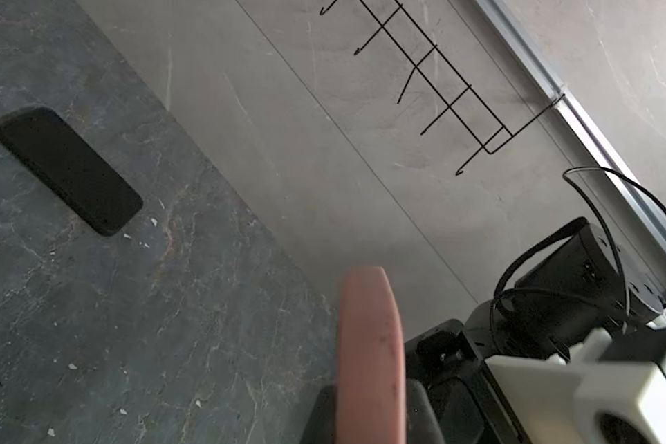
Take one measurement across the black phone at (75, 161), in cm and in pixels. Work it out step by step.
Actual size ~ 6.9 cm
Opposite edges: (49, 188), (91, 146)
Size in pixels = sqrt((91 - 49)**2 + (188 - 146)**2) = 59 px
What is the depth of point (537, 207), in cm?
74.2
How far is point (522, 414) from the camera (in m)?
0.207
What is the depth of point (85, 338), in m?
0.416
